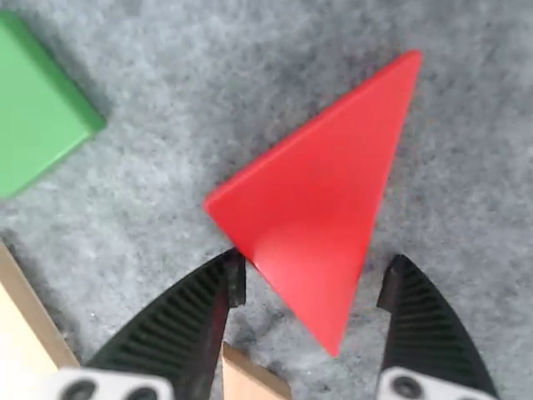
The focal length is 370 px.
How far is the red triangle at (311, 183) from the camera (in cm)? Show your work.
Actual size: about 4.0 cm
Edge pixels: (248, 166), (379, 203)
Size in the image = sqrt((379 - 248)^2 + (203 - 166)^2) = 136 px
Depth = focal length * actual size / size in the image = 370 * 4.0 / 136 = 10.9 cm
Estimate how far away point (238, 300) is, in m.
0.120
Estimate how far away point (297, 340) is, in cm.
13.8
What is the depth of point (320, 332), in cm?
13.1
